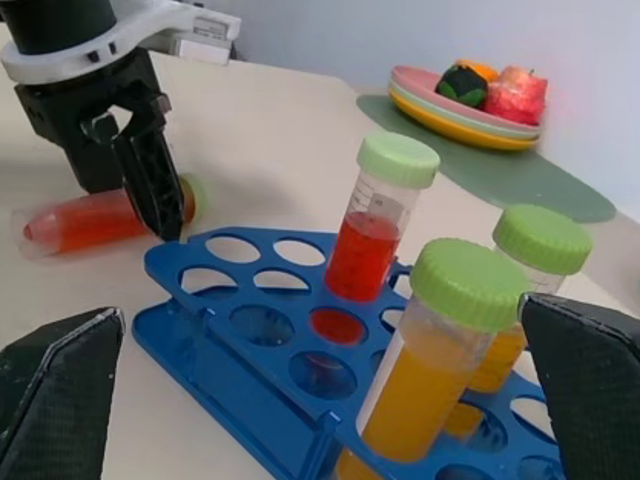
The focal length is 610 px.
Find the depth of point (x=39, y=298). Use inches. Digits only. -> 11.2
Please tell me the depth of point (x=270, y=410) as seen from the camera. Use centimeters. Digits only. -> 23.8
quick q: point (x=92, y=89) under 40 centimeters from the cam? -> yes
